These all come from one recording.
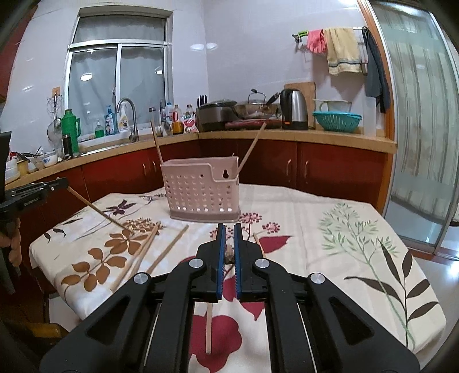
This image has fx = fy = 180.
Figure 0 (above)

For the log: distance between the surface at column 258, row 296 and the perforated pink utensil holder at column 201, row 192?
~14.0 inches
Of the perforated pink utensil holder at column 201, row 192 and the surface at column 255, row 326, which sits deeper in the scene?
The perforated pink utensil holder at column 201, row 192
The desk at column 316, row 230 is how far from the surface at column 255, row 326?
~10.2 inches
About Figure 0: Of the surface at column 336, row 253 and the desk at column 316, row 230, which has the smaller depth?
The surface at column 336, row 253
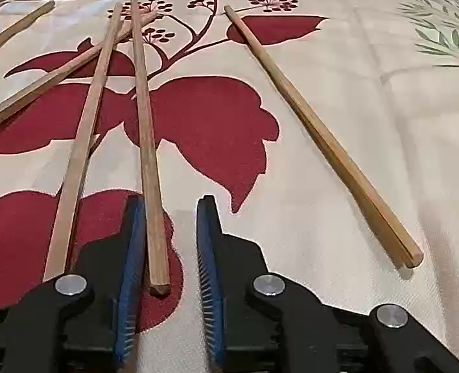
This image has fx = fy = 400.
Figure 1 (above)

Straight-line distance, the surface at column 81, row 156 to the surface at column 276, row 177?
~3.1 inches
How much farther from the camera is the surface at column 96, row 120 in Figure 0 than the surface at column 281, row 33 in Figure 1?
34.1 inches
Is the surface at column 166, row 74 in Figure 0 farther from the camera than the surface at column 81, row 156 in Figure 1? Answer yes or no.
Yes
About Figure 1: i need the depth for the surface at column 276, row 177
~6.2 inches
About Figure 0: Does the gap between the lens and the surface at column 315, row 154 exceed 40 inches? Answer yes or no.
No
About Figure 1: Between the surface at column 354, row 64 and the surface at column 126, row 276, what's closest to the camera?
The surface at column 126, row 276
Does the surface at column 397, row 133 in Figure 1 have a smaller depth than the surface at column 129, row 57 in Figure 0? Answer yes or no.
Yes
